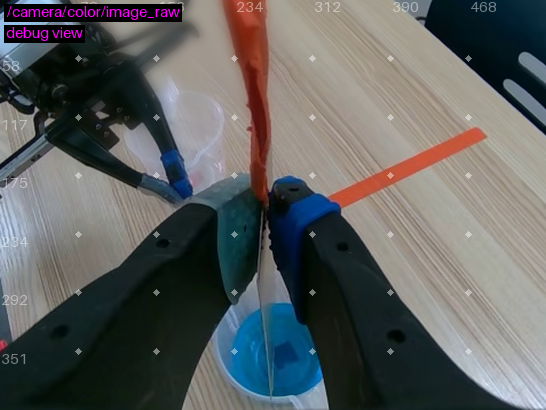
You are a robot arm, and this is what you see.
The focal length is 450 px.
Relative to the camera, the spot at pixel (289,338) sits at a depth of 0.393 m.
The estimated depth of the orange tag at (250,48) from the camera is 0.085 m.
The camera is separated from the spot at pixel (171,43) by 0.304 m.
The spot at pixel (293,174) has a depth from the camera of 0.498 m.
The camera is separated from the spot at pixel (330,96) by 0.555 m.
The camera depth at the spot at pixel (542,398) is 0.365 m.
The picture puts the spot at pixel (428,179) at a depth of 0.482 m.
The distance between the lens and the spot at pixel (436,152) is 0.500 m.
